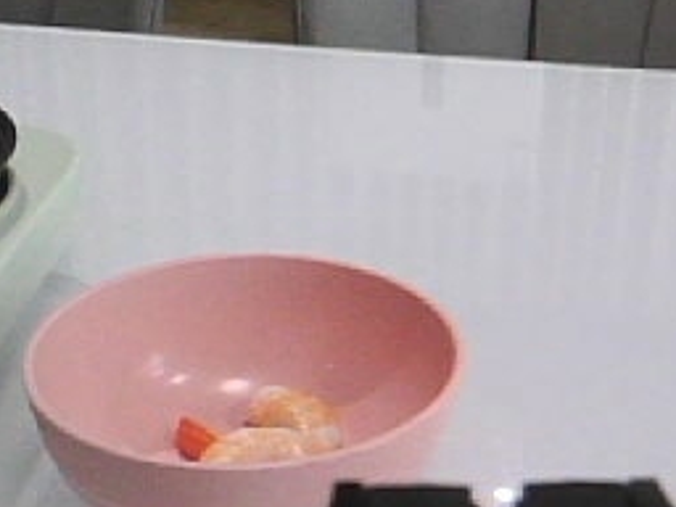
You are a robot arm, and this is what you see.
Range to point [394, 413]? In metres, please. 0.445 metres
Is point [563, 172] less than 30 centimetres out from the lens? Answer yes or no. no
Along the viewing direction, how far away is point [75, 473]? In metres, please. 0.382 metres
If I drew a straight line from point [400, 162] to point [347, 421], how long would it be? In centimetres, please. 28.7 centimetres
